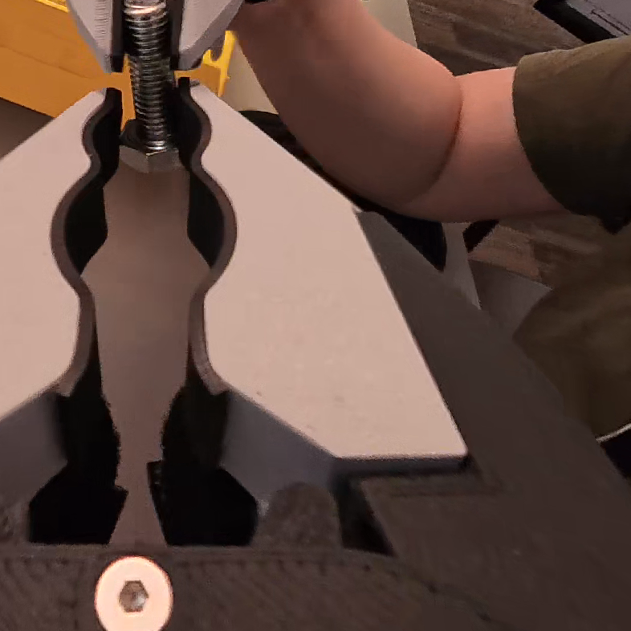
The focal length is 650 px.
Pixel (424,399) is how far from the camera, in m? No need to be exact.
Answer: 0.08 m.
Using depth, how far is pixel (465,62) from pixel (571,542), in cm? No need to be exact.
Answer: 230 cm.
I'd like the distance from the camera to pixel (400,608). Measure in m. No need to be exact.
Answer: 0.06 m.
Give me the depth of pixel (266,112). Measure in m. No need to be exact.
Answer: 0.49 m.
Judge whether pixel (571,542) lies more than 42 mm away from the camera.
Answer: Yep.
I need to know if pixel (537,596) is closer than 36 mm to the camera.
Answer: Nope.
